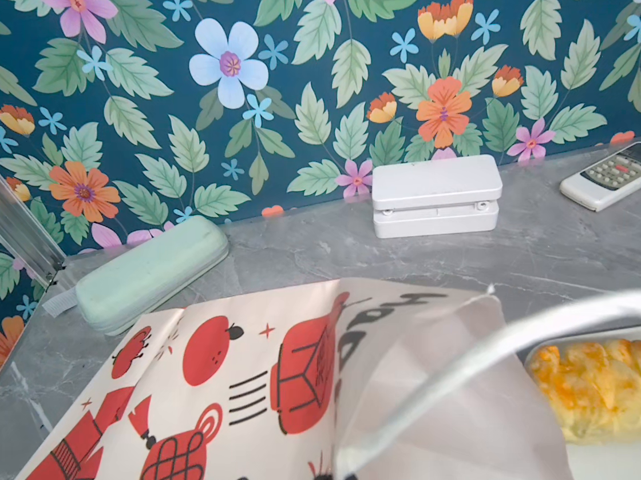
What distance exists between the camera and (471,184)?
417 millimetres

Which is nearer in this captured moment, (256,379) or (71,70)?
(256,379)

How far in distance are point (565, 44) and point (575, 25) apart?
0.062 ft

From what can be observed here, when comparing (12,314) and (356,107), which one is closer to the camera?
(356,107)

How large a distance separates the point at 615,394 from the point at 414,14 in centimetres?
40.2

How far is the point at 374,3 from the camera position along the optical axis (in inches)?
17.42

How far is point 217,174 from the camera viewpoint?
543mm

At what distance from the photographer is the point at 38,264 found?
587mm

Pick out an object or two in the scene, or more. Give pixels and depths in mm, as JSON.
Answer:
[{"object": "paper bag", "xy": [168, 406], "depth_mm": 196}]

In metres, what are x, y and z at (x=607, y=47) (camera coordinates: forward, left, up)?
(0.473, -0.350, 0.216)

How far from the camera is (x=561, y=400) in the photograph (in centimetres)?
23.1

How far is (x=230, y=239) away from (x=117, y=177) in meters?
0.173

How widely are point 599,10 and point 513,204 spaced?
0.225 m

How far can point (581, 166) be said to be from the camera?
0.484m

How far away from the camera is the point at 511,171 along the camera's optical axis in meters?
0.505

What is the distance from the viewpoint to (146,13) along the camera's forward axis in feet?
1.440

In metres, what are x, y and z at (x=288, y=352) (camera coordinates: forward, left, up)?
(0.181, 0.015, -0.051)

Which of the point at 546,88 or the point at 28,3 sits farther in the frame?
the point at 546,88
